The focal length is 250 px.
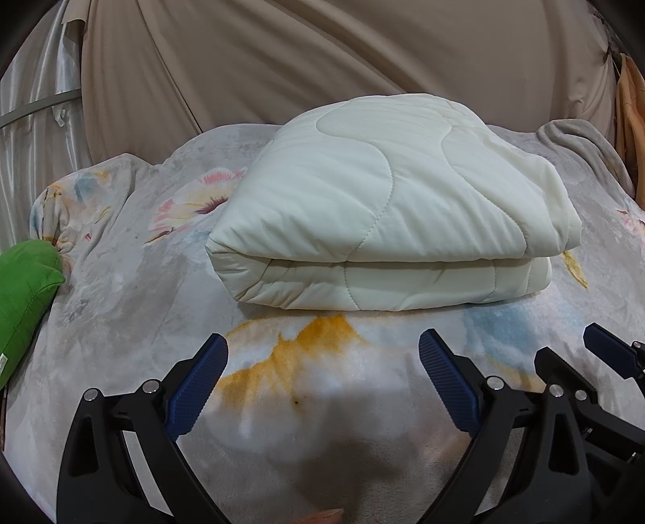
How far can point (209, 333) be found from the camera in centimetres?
17.7

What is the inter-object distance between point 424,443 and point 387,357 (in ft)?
0.195

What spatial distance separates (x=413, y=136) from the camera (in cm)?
14.3

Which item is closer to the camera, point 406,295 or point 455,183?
point 455,183

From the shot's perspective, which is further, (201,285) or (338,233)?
(201,285)

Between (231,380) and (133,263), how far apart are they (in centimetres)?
24.7

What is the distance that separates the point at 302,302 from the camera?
0.543ft

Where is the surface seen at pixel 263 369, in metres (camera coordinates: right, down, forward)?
(-0.037, 0.068, 0.146)

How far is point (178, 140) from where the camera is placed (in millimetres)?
543

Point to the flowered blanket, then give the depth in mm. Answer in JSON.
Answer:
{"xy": [306, 355], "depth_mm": 150}

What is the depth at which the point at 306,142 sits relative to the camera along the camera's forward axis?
0.513 feet

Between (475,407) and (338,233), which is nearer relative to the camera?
(475,407)

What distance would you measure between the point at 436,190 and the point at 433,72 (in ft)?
1.647

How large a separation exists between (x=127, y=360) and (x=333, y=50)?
600 mm

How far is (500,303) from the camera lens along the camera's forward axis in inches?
6.12

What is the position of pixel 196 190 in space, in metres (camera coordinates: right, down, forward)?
(-0.225, -0.128, 0.396)

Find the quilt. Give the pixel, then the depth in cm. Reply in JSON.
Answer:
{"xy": [383, 217], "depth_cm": 12.1}

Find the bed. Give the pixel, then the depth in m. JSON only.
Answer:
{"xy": [120, 282], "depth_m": 0.238}

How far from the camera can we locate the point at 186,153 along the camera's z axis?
0.487 metres

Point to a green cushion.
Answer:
(24, 298)

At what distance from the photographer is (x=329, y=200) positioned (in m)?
0.125
